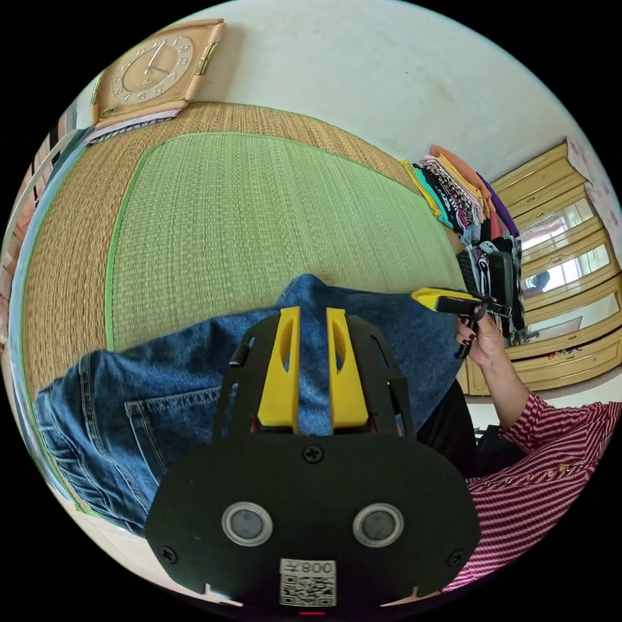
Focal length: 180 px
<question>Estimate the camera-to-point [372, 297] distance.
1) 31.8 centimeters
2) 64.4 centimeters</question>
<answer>1</answer>
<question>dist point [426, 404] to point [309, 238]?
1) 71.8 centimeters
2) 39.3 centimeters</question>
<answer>2</answer>
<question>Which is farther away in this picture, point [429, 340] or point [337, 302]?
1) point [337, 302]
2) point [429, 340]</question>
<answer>2</answer>
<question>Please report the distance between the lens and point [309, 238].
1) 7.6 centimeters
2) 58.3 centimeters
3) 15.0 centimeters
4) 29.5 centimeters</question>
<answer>4</answer>
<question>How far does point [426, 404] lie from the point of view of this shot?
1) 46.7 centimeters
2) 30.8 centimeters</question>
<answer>2</answer>
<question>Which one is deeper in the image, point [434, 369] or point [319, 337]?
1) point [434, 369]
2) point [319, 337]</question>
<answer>1</answer>
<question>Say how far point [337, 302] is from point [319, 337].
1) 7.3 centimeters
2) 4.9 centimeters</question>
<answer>1</answer>
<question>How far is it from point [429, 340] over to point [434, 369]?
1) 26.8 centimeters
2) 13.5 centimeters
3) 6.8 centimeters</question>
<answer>3</answer>
